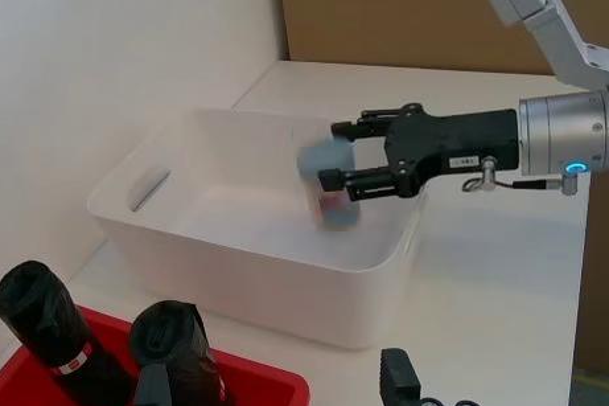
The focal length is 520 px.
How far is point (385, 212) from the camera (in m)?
0.566
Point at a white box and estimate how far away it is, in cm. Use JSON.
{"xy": [205, 213], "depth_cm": 62.8}
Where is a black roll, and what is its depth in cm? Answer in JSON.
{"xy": [167, 335], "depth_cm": 30.3}
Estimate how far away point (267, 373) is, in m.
0.374
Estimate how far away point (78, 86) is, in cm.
55.6
